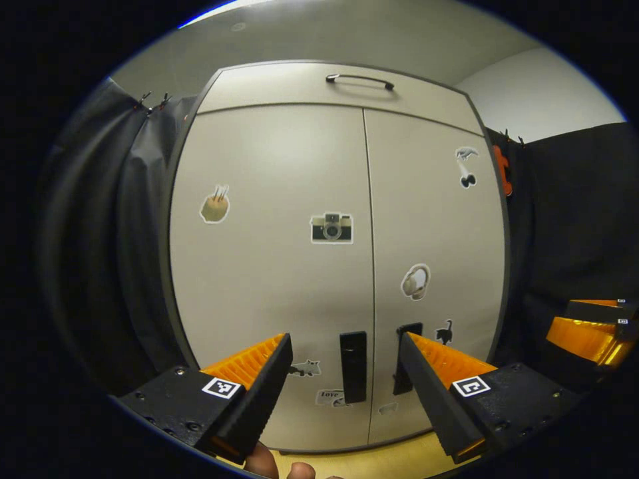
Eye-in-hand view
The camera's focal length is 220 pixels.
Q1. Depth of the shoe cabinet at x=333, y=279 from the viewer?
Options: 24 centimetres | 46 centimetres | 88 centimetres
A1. 24 centimetres

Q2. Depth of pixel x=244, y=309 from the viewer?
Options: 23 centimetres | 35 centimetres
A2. 23 centimetres

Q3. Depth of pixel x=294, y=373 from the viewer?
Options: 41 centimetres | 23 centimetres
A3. 23 centimetres

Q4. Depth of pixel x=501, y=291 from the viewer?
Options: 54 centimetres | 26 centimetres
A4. 26 centimetres

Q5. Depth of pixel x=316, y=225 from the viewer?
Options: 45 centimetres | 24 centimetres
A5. 24 centimetres

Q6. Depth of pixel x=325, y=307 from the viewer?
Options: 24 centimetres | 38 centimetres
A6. 24 centimetres

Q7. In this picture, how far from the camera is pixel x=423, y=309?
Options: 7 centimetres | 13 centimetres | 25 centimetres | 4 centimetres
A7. 25 centimetres

